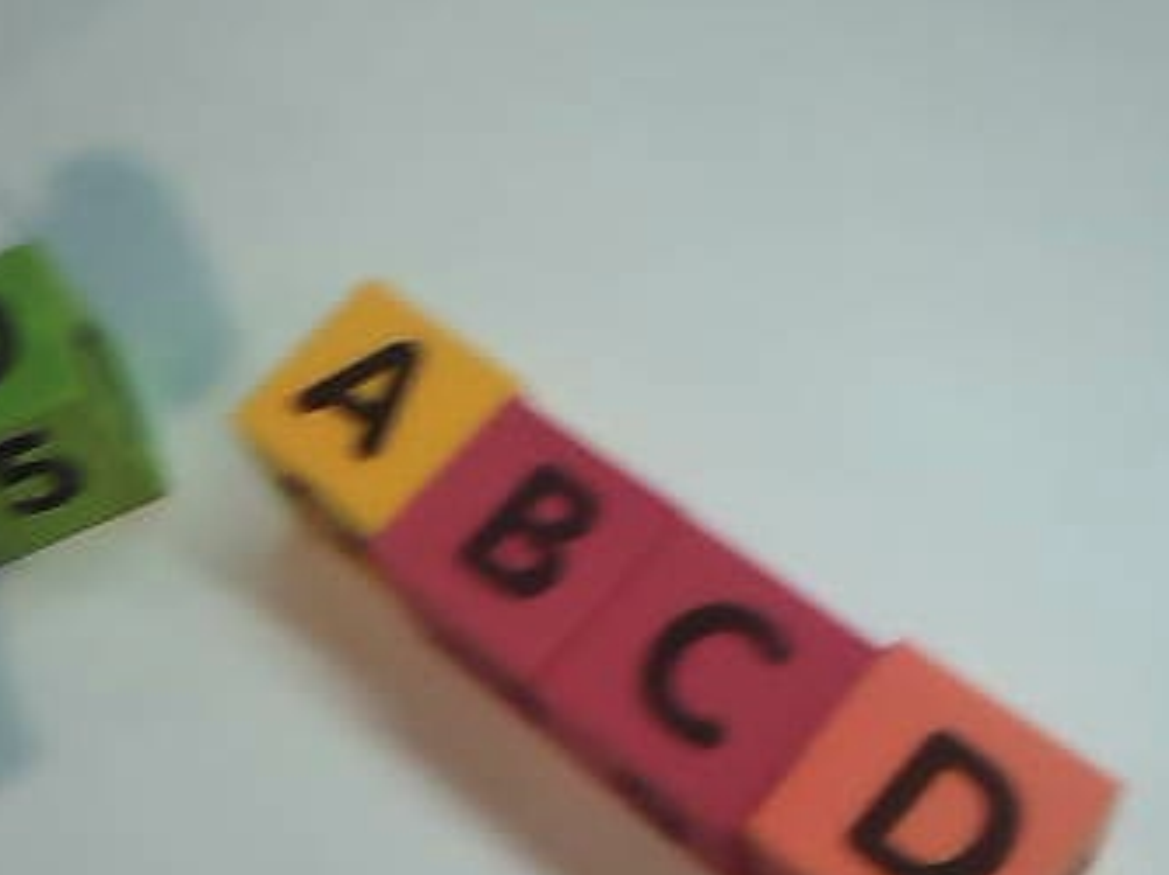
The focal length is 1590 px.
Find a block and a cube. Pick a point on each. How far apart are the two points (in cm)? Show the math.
Block: pixel (1, 397), depth ≈ 37.9 cm
Cube: pixel (376, 400), depth ≈ 35.9 cm
Gap across the image ≈ 9.1 cm
Depth gap = 37.9 − 35.9 = 2.0 cm
Straight-line distance = √(gap across the image² + depth gap²) = √(9.1² + 2.0²) = 9.3 cm
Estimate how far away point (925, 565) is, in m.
0.374
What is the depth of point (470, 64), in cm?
46.3
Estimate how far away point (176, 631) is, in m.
0.402
